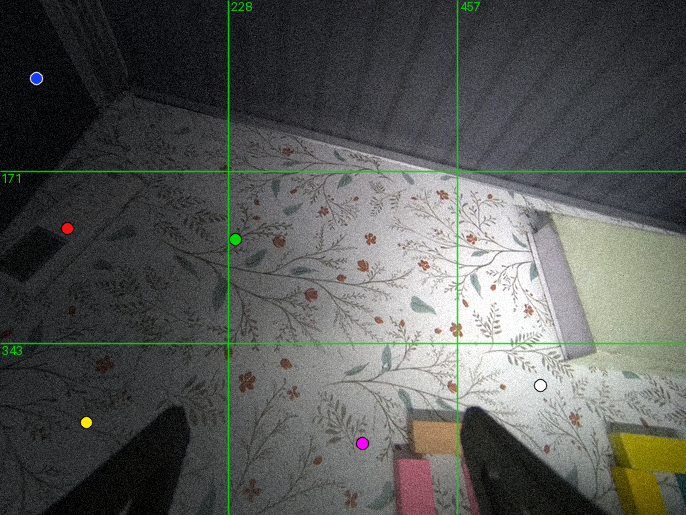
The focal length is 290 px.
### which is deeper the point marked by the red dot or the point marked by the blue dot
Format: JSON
{"value": "point marked by the blue dot"}

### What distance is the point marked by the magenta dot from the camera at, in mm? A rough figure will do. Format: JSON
{"value_mm": 267}

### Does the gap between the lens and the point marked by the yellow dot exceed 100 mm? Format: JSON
{"value": true}

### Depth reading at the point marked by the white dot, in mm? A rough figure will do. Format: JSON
{"value_mm": 332}

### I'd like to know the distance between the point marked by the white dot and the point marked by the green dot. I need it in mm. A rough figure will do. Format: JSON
{"value_mm": 375}

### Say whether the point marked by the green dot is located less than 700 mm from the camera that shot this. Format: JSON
{"value": true}

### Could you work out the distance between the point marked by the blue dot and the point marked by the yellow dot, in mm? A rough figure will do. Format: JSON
{"value_mm": 393}

